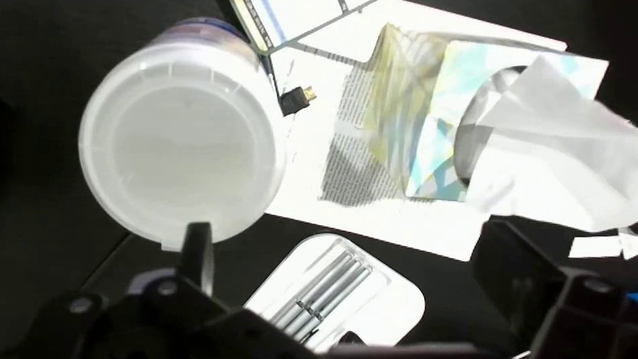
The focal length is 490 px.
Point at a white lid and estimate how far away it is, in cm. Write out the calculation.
Pixel: (182, 146)
Endpoints: (81, 163), (279, 124)
Span in pixels = √((279 - 81)² + (163 - 124)²) = 202 px
Real span ≈ 10.1 cm
Depth = focal length · real span / span in pixels = 490 · 10.1 / 202 = 24.5 cm
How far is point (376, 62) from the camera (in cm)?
44.3
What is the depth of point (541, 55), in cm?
32.2
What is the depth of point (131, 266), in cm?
51.3
